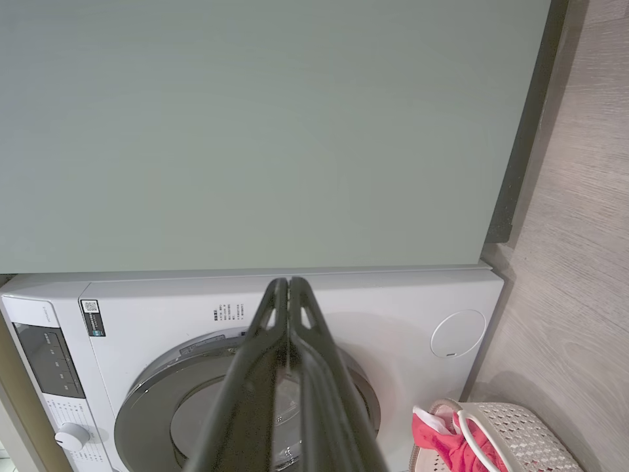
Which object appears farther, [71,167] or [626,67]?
[626,67]

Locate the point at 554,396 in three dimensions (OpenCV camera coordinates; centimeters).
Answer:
(40.1, 26.8, 53.2)

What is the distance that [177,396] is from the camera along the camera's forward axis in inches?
20.91

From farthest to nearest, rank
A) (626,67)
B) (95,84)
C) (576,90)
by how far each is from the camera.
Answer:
(576,90) > (626,67) > (95,84)

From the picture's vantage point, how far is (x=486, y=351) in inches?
26.87

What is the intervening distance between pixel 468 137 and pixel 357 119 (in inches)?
6.94

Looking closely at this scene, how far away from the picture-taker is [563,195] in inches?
21.37

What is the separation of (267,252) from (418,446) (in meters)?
0.521

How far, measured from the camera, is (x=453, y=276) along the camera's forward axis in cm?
59.6

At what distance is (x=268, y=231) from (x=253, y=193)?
0.203 feet

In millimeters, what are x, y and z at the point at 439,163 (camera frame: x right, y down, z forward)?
(189, -109, 514)

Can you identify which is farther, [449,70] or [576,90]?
[576,90]

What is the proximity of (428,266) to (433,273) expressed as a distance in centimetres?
1.6

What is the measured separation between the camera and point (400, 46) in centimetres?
44.8

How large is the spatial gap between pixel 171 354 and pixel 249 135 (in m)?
0.370

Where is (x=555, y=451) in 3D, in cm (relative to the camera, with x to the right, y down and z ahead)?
(37.6, 33.3, 48.3)

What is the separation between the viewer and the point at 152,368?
0.498 metres

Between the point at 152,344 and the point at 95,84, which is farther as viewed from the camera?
the point at 152,344

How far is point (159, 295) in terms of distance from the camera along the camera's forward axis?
475 mm

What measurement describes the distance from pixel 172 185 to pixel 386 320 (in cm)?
42.2

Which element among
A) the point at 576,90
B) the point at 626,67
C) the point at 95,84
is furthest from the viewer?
the point at 576,90

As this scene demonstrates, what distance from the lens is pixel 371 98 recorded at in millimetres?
461

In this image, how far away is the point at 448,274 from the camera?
59.7cm
